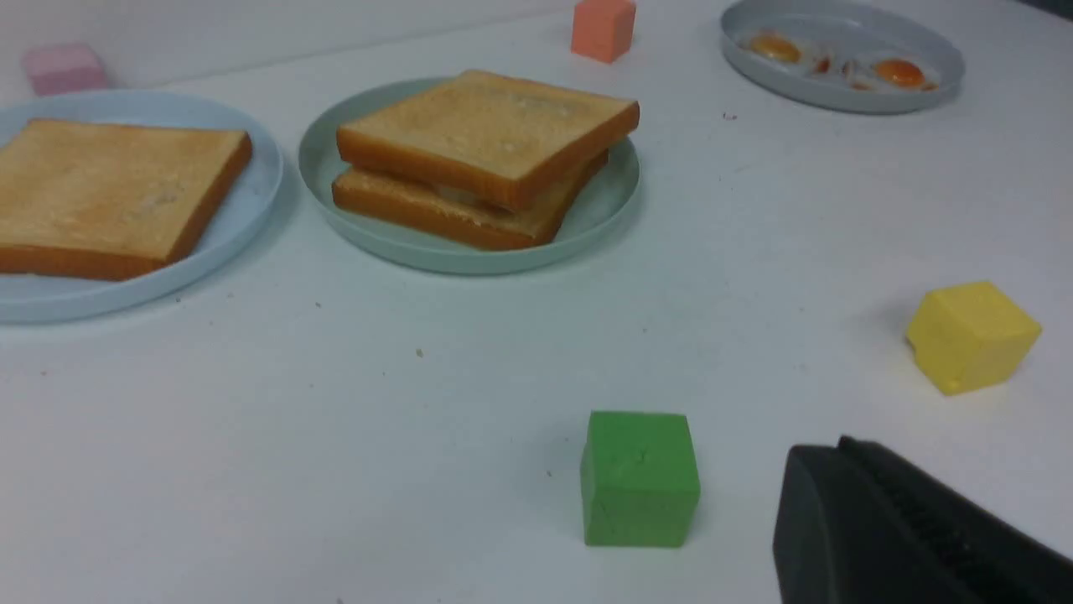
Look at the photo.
Prompt: Someone behind the camera has a finger on the green cube at [639, 460]. Should I tell them to slide it left or right to reach the yellow cube at [970, 334]? Return JSON.
Response: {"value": "right"}

Prompt: If a reach ended at the pink cube at [64, 70] instead of the yellow cube at [970, 334], which way must the arm go to fix it, left or right? Return JSON.
Response: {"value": "right"}

Prompt: A hand reaching in from which edge of the photo is less likely to knock the pink cube at [64, 70], right or left? Return JSON.
Response: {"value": "right"}

